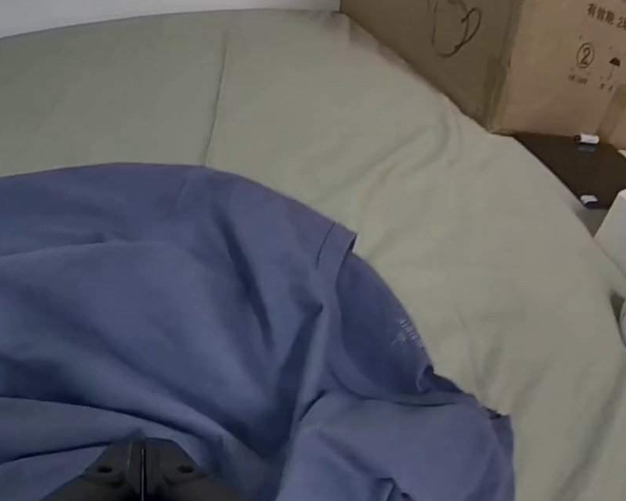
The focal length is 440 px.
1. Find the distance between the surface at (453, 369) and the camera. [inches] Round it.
Somewhere near 12in.
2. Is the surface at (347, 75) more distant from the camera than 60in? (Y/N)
N.
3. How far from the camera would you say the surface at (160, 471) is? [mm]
About 83mm.
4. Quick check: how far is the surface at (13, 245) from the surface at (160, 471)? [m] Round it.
Roughly 0.31m.
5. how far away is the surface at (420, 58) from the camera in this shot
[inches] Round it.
I'd estimate 29in.
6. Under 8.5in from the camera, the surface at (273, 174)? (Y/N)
N.
